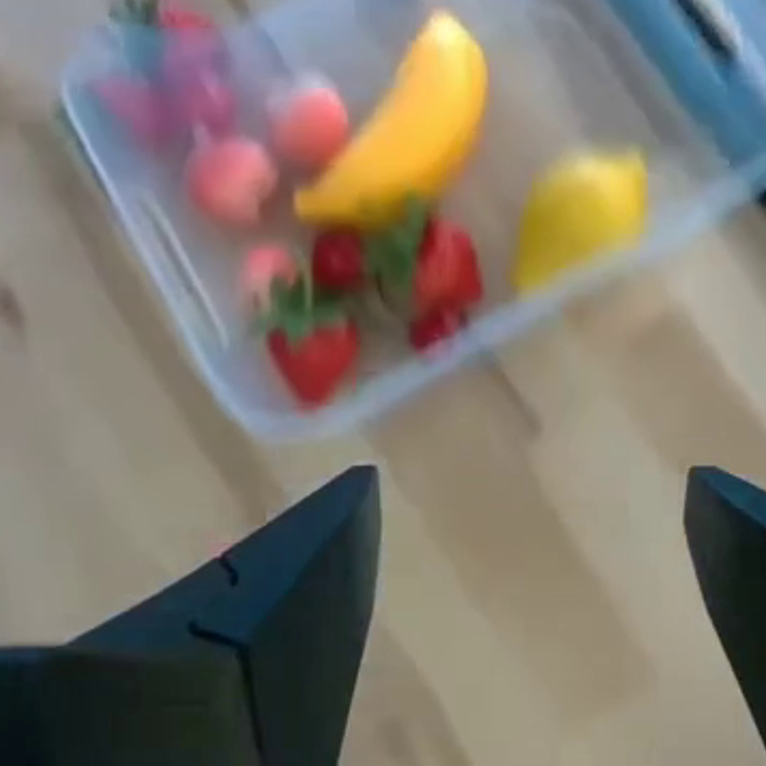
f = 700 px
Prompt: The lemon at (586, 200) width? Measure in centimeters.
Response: 4.8

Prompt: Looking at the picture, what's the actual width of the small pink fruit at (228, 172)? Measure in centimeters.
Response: 2.9

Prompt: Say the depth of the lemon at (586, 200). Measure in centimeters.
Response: 23.9

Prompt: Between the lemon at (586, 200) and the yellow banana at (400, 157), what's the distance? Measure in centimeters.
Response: 6.8

